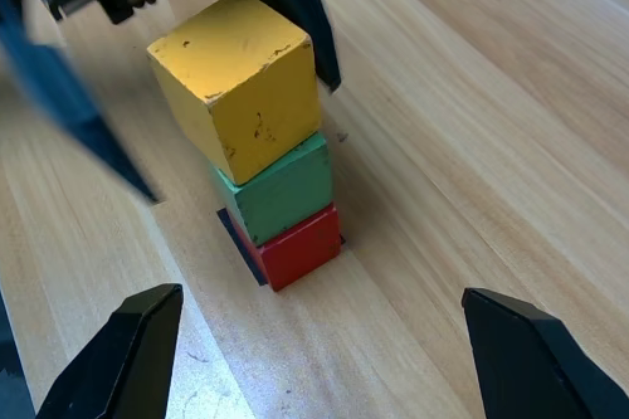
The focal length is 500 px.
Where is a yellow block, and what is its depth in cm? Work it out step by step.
Position in the image: (233, 71)
Edge pixels: (200, 13), (289, 149)
Apparent size = sqrt((289 - 200)^2 + (149 - 13)^2) = 163 px
Actual size: about 5.2 cm
Distance = focal length * actual size / apparent size = 500 * 5.2 / 163 = 16.0 cm
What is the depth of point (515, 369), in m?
0.101
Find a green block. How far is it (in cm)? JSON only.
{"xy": [292, 190], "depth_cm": 19.2}
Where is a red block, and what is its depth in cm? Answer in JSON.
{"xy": [308, 244], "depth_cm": 22.3}
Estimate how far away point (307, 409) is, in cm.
21.4
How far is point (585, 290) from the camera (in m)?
0.219
